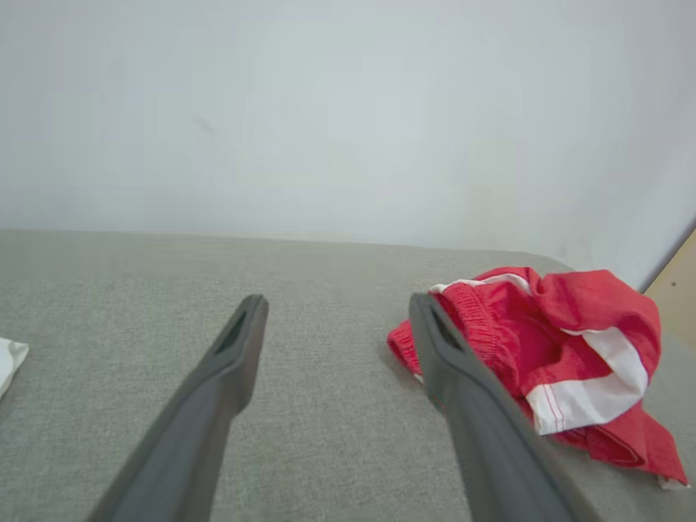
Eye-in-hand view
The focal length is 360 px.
(1) how far between pixel (88, 372) and pixel (243, 422)
[centimetres]
Solution: I'd say 9.4 centimetres.
(2) how far between pixel (302, 296) and pixel (123, 67)
[centimetres]
Solution: I'd say 37.1 centimetres.
(3) how far between pixel (633, 72) and pixel (20, 433)
[centimetres]
Solution: I'd say 105.1 centimetres.
(4) Say which is more distant from the camera: pixel (123, 67) or pixel (20, 433).
Solution: Probably pixel (123, 67).
(5) please estimate depth for pixel (88, 372)
[centimetres]
Solution: It's about 18.9 centimetres away.
